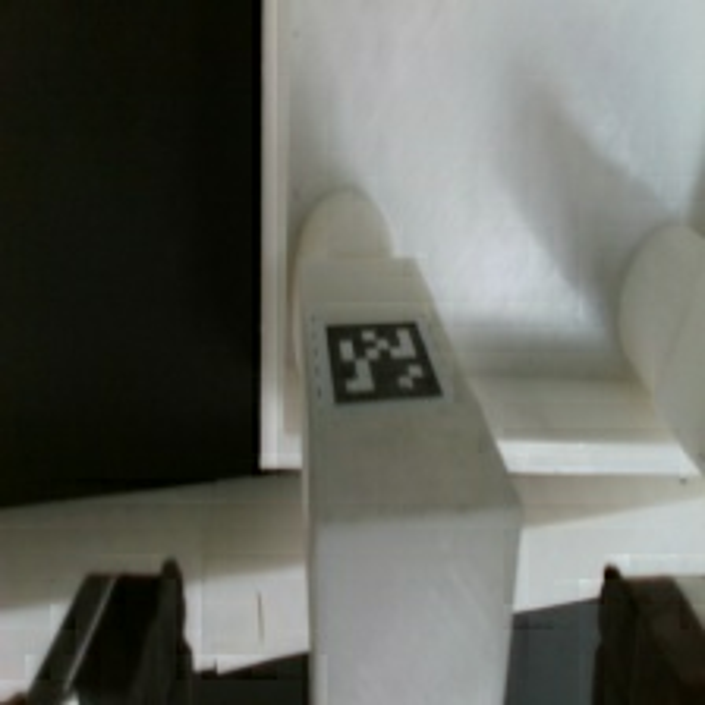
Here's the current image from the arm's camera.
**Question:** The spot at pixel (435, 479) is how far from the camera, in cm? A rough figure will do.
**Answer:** 7 cm

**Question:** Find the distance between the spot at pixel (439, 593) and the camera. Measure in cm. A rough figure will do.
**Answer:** 7 cm

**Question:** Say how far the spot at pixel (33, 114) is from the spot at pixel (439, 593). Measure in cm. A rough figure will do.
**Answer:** 14 cm

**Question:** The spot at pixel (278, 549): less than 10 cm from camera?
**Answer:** nope

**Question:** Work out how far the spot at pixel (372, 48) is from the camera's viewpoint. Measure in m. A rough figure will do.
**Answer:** 0.15 m

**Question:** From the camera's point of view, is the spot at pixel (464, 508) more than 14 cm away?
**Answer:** nope

